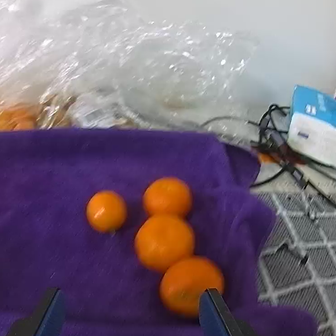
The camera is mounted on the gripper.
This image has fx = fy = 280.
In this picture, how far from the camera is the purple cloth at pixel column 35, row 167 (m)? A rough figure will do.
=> 0.28m.
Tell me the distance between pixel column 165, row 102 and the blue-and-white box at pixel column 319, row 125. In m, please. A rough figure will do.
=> 0.20m.
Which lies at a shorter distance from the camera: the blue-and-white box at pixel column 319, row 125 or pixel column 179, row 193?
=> Pixel column 179, row 193.
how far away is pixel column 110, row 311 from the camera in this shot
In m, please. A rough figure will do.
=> 0.17m.
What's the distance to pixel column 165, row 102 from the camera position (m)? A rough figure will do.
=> 0.36m.
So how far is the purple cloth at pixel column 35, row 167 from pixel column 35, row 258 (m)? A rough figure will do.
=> 0.12m.
